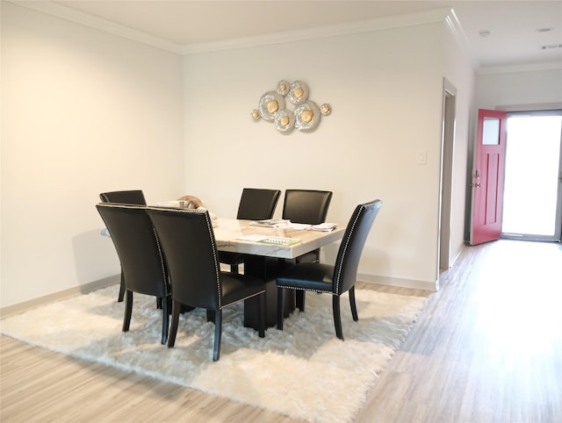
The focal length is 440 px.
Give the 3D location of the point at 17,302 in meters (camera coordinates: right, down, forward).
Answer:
(-2.13, 0.73, 3.55)

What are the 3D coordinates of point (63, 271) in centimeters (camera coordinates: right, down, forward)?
(-194, 54, 393)

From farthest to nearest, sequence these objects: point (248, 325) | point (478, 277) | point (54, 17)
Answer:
point (478, 277), point (54, 17), point (248, 325)

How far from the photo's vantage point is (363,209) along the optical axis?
2.74 meters

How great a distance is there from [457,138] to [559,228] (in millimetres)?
2737

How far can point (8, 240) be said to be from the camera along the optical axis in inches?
137

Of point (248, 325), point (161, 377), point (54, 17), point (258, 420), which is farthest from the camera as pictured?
point (54, 17)

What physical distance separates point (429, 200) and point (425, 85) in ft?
3.44

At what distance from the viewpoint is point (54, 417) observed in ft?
6.95

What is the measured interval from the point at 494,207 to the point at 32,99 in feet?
20.1

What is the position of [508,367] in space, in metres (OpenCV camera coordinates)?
(1.34, 0.92, 2.59)

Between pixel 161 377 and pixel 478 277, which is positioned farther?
pixel 478 277

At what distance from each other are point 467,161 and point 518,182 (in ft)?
4.49

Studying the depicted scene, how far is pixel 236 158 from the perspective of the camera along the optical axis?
510 centimetres

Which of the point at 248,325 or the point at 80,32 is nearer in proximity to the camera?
the point at 248,325

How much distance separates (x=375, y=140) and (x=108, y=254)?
2866 millimetres

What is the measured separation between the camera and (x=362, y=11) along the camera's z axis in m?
3.90

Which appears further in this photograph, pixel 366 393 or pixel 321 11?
pixel 321 11

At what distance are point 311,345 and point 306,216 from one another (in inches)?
55.7

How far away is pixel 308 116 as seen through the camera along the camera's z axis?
4535 millimetres

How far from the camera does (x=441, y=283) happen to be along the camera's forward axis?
4.35 metres

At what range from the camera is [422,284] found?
4.18 metres

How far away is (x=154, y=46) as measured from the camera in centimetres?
484
